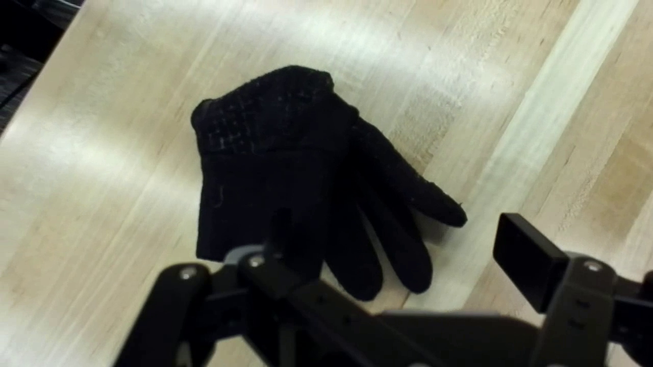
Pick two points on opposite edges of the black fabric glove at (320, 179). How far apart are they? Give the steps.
True size: about 13.8 cm
Edges: (199, 148), (465, 217)
Apparent size = sqrt((465 - 199)^2 + (217 - 148)^2) = 275 px
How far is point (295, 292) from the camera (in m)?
0.092
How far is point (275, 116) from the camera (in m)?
0.167
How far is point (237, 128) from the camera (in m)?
0.180
